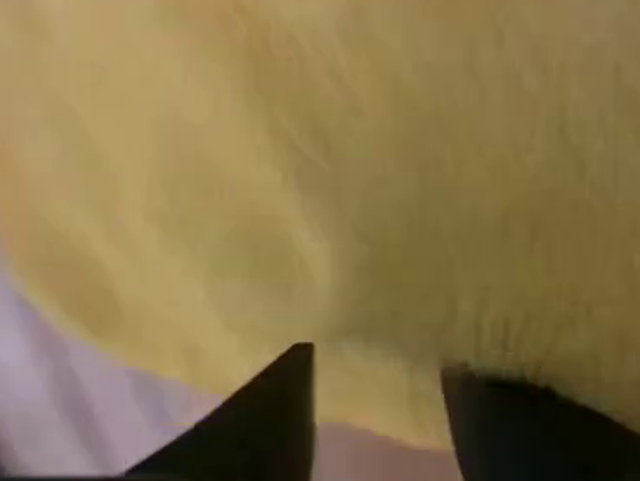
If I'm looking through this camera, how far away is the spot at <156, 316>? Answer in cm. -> 16.1
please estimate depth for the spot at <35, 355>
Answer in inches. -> 9.3
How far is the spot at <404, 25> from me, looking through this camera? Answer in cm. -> 8.2
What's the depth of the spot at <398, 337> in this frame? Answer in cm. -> 10.9
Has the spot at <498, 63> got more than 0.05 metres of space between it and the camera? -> yes
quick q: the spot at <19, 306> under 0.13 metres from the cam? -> no
